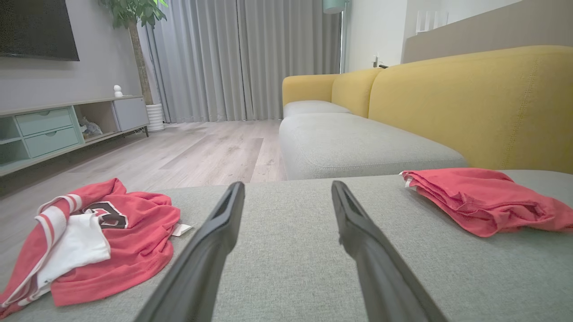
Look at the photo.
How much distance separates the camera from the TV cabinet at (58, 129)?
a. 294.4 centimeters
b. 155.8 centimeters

b.

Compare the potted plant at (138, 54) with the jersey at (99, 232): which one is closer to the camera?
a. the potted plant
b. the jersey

b.

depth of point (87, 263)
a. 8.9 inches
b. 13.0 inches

a.

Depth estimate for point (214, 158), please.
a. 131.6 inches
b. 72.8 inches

b.

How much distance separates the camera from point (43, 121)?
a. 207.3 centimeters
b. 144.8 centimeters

b.

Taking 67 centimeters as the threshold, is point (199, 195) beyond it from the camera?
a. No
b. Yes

a.

